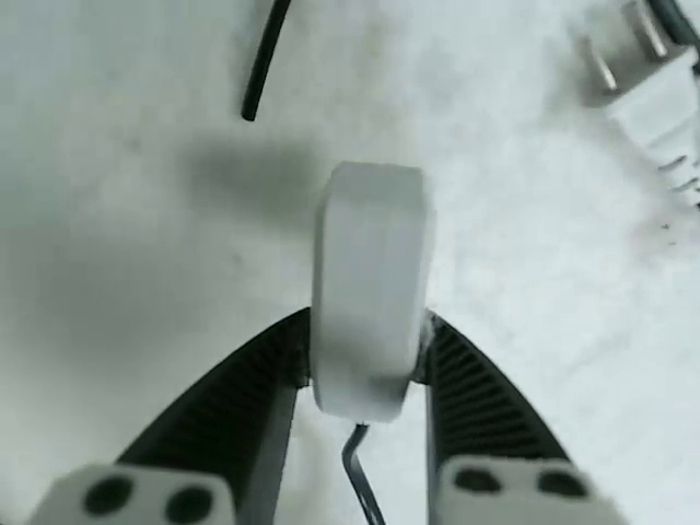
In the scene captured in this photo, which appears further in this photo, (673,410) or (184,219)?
(673,410)

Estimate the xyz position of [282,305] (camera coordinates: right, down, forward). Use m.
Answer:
(-0.023, 0.013, 0.149)

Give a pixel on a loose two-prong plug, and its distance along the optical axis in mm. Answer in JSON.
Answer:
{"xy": [645, 98], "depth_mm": 115}

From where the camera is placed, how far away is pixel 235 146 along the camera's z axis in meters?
0.13

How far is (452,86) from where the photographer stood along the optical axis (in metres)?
0.13

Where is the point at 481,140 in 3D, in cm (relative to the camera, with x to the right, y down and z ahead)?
(3.2, -3.2, 13.0)

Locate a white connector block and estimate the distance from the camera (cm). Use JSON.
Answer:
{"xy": [372, 275], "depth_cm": 10.0}

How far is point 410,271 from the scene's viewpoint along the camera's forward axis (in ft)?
0.32

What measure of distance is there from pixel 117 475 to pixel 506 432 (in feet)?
0.21

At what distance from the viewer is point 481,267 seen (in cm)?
14.3

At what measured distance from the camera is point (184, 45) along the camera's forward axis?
4.86 inches

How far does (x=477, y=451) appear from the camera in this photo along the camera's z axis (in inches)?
3.33

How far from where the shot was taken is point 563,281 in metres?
0.14

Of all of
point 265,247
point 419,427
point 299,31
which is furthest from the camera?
point 419,427

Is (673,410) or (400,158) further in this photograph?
(673,410)

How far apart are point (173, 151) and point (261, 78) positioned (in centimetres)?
3.2

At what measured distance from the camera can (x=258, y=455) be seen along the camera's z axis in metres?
0.09

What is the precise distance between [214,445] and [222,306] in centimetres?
6.7

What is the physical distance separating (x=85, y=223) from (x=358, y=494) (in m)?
0.13
